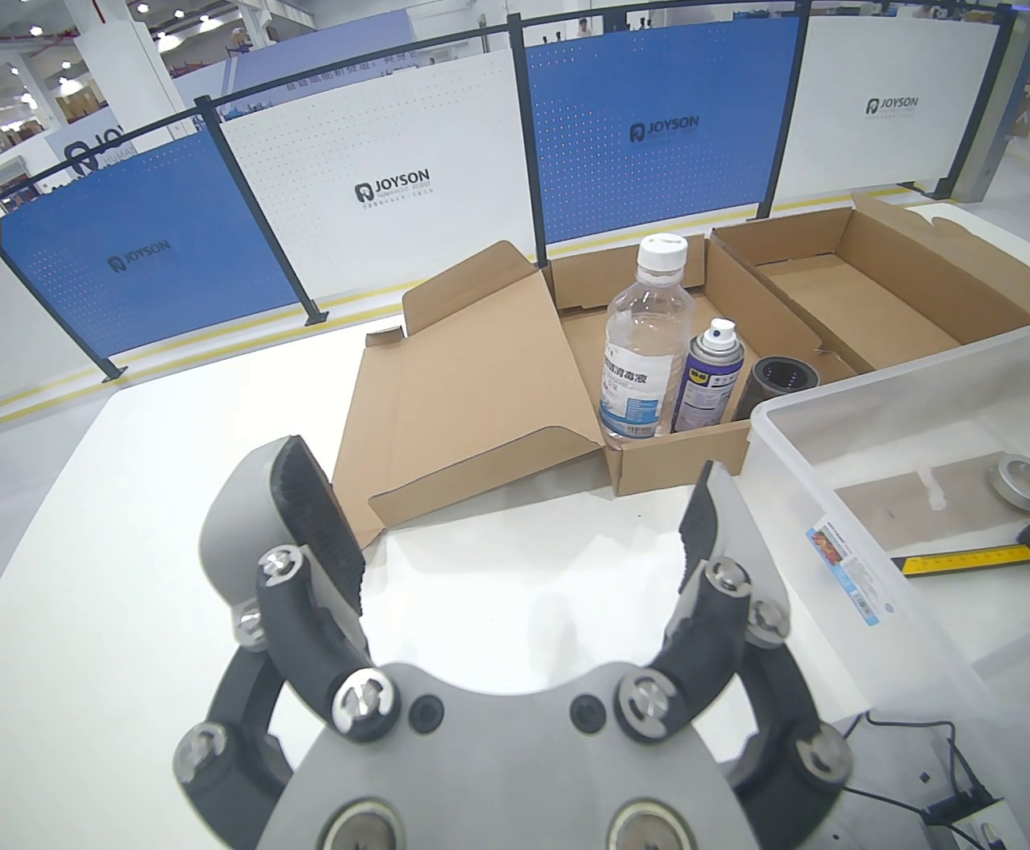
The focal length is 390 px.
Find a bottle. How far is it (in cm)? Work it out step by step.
Location: (644, 355)
Edges: (605, 333), (690, 340)
Size in the image = √((690 - 605)² + (340 - 333)²) = 85 px
Physical size ≈ 6.1 cm
Distance = focal length × physical size / size in the image = 390 × 6.1 / 85 = 28.0 cm
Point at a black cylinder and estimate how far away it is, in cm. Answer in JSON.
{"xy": [784, 381], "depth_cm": 31.9}
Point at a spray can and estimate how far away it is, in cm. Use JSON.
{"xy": [709, 377], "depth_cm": 30.6}
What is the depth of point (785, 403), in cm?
25.4
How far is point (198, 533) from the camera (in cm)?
38.2
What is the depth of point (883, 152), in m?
2.12
